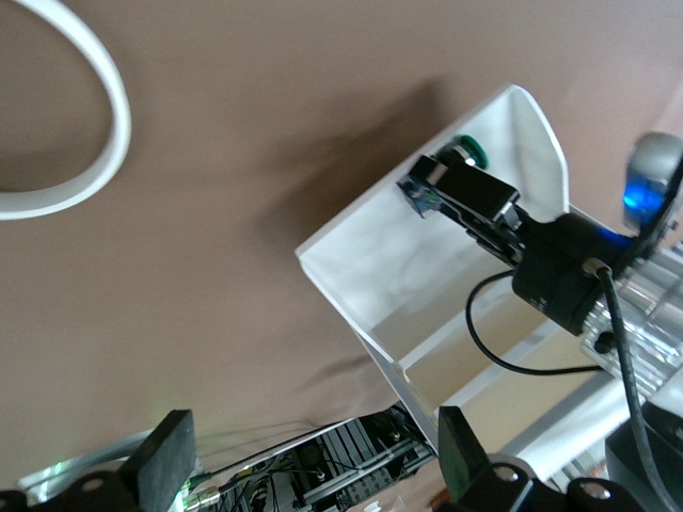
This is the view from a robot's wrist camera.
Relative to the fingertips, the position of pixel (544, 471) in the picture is lower.
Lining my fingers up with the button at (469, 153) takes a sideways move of 12 centimetres to the right.
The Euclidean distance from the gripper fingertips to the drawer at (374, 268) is 30 centimetres.
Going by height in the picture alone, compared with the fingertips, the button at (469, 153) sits higher.
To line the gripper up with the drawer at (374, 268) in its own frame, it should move 4 centimetres to the right and 3 centimetres up.
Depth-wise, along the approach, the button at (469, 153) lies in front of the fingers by 21 centimetres.
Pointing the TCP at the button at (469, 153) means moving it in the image up.
